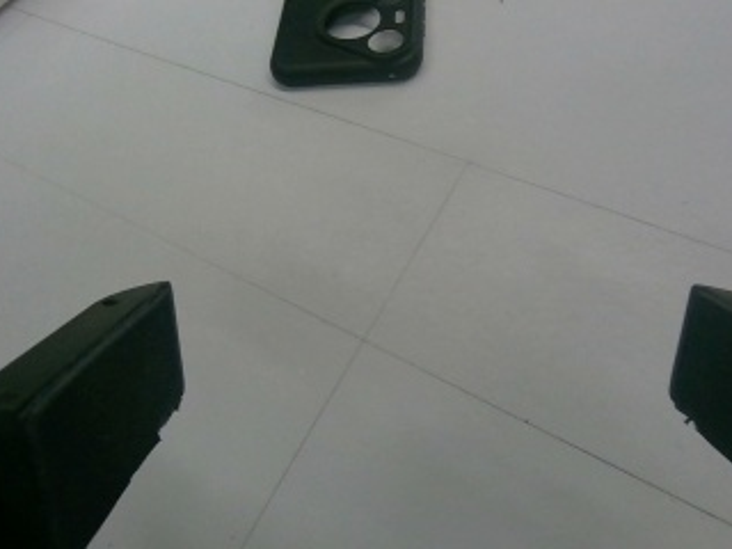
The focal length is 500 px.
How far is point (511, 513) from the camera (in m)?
0.157
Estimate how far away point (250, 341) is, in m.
0.196
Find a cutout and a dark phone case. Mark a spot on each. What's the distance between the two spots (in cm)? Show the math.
Cutout: pixel (385, 42), depth ≈ 25.4 cm
Dark phone case: pixel (316, 60), depth ≈ 24.8 cm
Difference in the image plane ≈ 3.6 cm
Depth difference = 25.4 - 24.8 = 0.6 cm
Total distance = √(difference in the image plane² + depth difference²) = √(3.6² + 0.6²) = 3.6 cm
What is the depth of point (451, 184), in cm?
21.7
